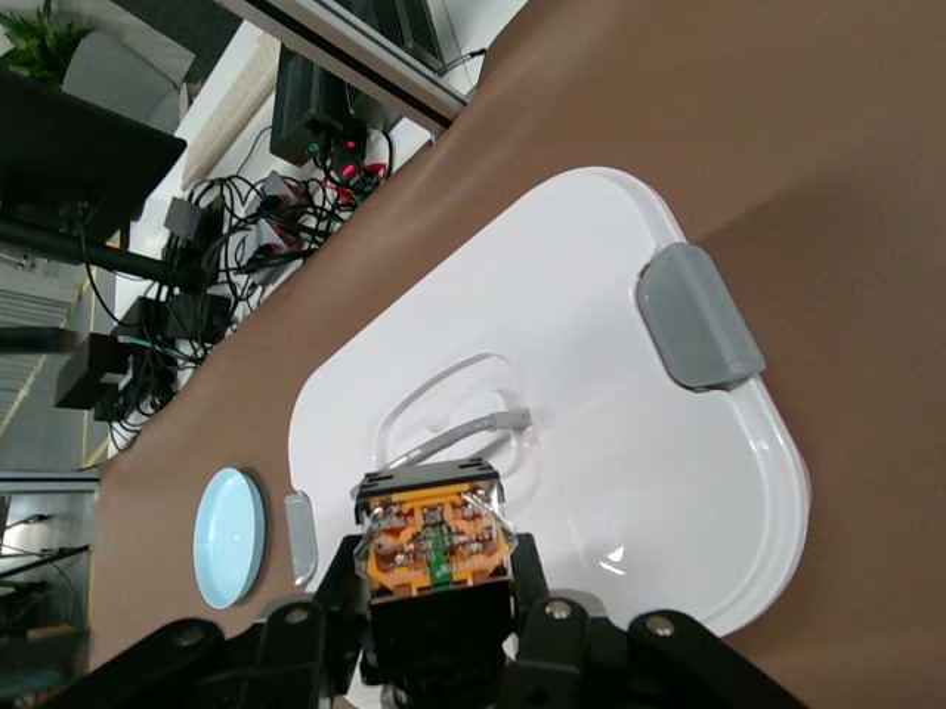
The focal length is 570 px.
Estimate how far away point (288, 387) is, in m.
0.77
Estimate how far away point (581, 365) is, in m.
0.28
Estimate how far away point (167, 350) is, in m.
1.02
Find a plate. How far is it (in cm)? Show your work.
Position in the image: (231, 517)
Opposite edges: (229, 468), (229, 606)
Size in pixels = 606 - 468 = 138 px
Actual size ~ 18.3 cm
Distance from the camera = focal length * actual size / size in pixels = 570 * 18.3 / 138 = 75.6 cm
